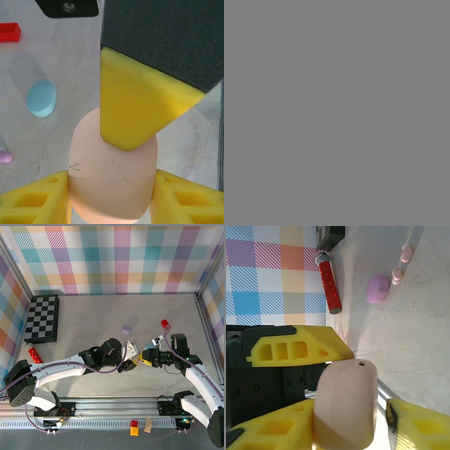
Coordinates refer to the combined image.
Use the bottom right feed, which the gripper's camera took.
Grasp planning: width of the lilac case @ (378, 288)?
A: 6.7 centimeters
B: 4.2 centimeters
B: 4.2 centimeters

How far away from the viewer does the lilac case @ (378, 288) sit?
A: 33.1 centimeters
B: 53.8 centimeters
C: 142.1 centimeters
D: 87.4 centimeters
A: 33.1 centimeters

